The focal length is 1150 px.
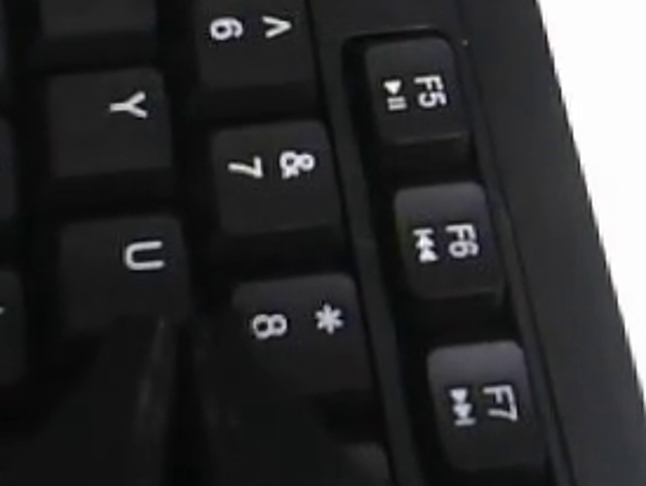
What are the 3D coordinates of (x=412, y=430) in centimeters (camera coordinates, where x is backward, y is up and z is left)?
(-13.3, -2.0, -1.0)

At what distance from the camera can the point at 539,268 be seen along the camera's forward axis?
14.1 centimetres

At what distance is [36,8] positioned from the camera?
140 mm

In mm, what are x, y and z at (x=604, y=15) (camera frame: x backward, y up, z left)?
(-179, 34, -42)

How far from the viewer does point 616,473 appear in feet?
0.44

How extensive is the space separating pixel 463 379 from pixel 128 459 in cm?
5.7

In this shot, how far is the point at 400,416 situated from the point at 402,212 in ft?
0.08

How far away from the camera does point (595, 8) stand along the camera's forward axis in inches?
7.04

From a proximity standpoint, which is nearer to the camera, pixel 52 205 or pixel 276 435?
pixel 276 435

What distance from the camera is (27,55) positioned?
140mm

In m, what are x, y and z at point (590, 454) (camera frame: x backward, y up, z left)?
(-0.135, -0.023, -0.029)

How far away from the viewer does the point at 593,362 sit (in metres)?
0.14

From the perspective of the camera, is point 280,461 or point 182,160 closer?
point 280,461

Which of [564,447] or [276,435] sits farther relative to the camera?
[564,447]

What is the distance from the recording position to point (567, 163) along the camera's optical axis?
146 mm

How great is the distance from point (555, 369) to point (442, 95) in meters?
0.04

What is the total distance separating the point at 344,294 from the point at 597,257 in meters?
0.03

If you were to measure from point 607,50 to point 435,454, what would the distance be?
0.244 ft

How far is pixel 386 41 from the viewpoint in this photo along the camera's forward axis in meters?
0.14

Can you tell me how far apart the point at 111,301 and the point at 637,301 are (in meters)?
0.07

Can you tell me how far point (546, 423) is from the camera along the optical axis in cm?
13.5
